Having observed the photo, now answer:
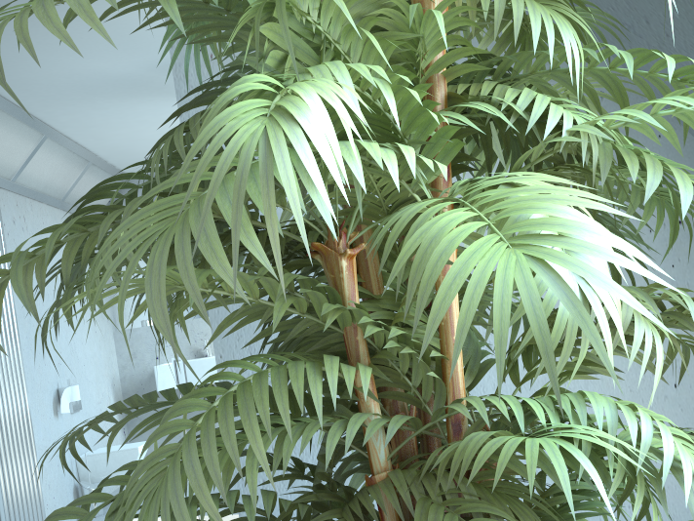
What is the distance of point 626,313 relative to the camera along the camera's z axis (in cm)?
87

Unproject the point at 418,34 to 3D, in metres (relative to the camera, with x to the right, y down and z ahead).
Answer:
(0.07, -0.21, 0.82)

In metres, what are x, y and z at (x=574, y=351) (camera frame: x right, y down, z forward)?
(0.25, 0.10, 0.95)

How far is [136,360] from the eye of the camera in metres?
2.04

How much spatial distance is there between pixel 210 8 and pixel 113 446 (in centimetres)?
140

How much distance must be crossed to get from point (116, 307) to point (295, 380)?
4.39 ft

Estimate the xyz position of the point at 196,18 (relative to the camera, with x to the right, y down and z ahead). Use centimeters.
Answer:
(-16, -25, 91)

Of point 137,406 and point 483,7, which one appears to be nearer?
point 483,7

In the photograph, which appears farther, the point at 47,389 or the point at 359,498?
the point at 47,389

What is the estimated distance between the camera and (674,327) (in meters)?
0.95

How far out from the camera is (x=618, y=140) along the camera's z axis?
956 millimetres

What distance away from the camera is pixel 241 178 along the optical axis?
20.9 inches

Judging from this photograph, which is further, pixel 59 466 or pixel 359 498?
pixel 59 466

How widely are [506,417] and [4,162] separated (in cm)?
163

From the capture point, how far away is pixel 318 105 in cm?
58

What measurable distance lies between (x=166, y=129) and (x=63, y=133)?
0.24m

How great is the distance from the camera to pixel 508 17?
1.17 meters

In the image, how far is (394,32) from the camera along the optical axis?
831mm

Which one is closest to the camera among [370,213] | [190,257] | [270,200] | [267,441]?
[270,200]

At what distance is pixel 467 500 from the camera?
843mm

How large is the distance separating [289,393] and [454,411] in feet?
0.67

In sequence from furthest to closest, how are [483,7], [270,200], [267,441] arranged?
[483,7] → [267,441] → [270,200]

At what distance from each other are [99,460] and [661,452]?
152 cm
